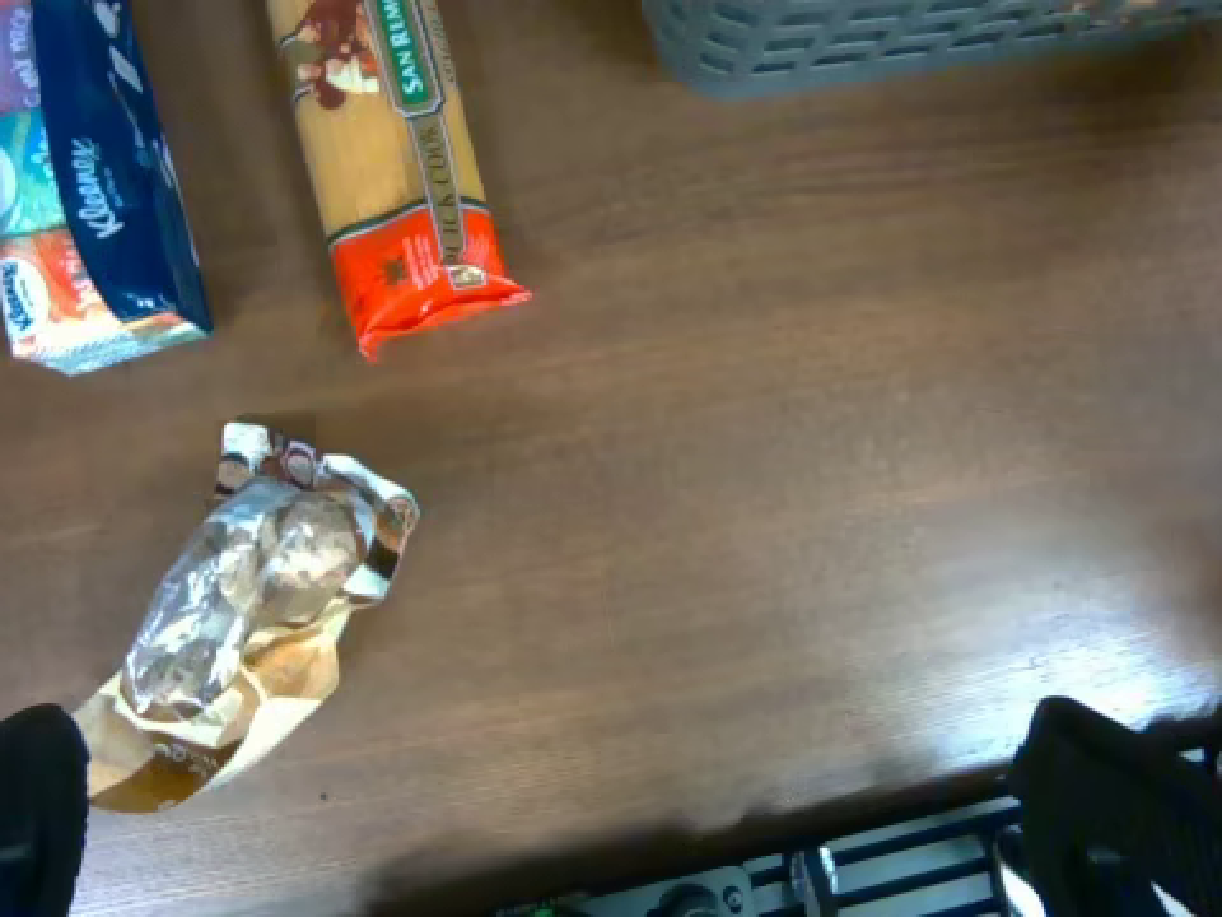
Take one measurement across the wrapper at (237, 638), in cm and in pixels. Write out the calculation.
Real size ~ 18.0 cm
Endpoints: (147, 811), (334, 457)
Size in pixels = sqrt((334 - 147)**2 + (811 - 457)**2) = 400 px
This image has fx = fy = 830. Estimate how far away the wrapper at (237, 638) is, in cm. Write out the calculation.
Depth = focal length * real size / size in pixels = 830 * 18.0 / 400 = 37.4 cm
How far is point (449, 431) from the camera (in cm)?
42.6
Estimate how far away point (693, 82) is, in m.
0.442
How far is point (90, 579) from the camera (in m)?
0.405
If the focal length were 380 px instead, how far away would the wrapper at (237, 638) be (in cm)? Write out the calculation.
Depth = focal length * real size / size in pixels = 380 * 18.0 / 400 = 17.1 cm
